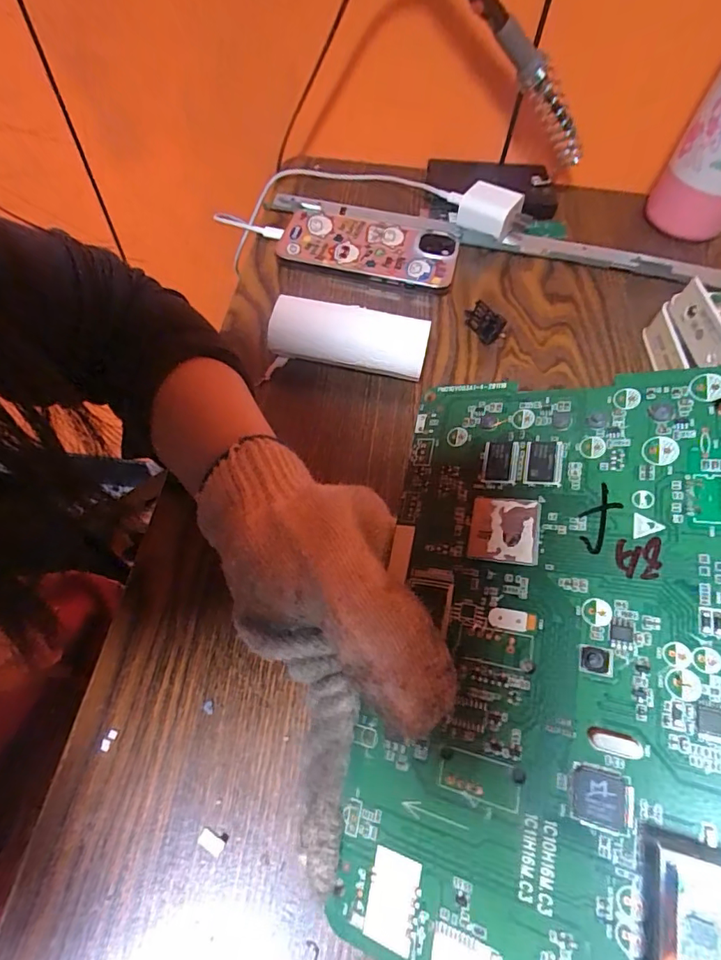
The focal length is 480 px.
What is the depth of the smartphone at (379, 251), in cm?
41.1
